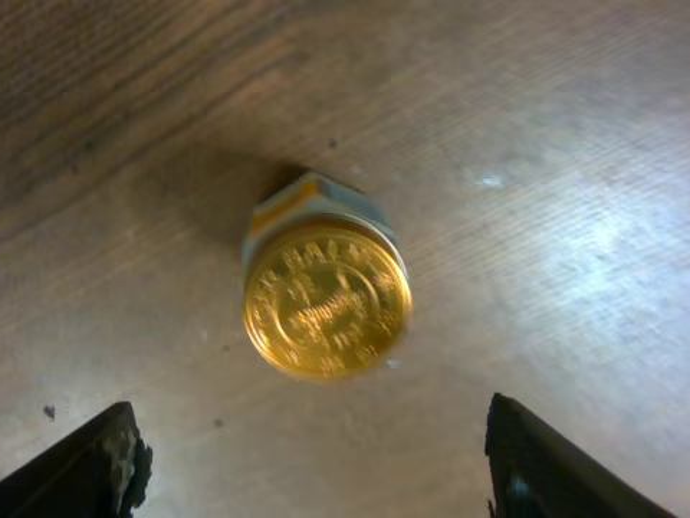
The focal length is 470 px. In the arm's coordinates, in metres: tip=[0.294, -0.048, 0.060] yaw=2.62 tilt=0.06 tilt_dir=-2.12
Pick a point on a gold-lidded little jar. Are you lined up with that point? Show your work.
Gold-lidded little jar: at (325, 275)
Spot straight below the gripper: (294, 373)
Offset right in the picture ≈ 0.007 m
Offset up in the picture ≈ 0.027 m
Picture right, in the arm's axes = (cos(yaw), sin(yaw)) = (cos(2.62), sin(2.62)) = (-0.867, 0.498)
Picture up, in the arm's axes = (-sin(yaw), cos(yaw)) = (-0.498, -0.867)
Move = offset right × picture right + offset up × picture up = 0.007 × (-0.867, 0.498) + 0.027 × (-0.498, -0.867) = (-0.020, -0.020) m
Goal = tip + move = (0.294, -0.048) + (-0.020, -0.020) = (0.274, -0.068) m
Length of the move = √((-0.020)² + (-0.020)²) = 0.028 m
Lined up (within 0.02 m)? 0.028 ≥ 0.02, so no
